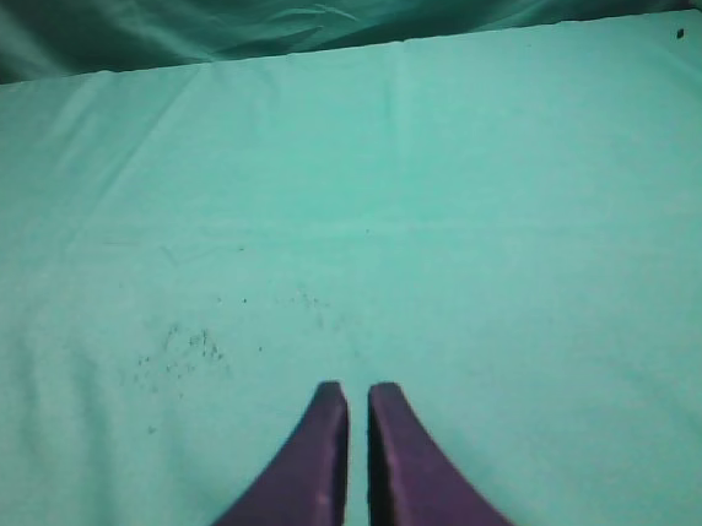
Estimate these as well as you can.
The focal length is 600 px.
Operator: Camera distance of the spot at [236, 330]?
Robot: 34.9 centimeters
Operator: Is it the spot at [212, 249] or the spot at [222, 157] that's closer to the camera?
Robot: the spot at [212, 249]
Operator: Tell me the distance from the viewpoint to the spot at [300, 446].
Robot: 9.0 centimeters
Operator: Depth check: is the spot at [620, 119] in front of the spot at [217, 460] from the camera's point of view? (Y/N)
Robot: N
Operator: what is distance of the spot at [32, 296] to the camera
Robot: 40.4 centimeters
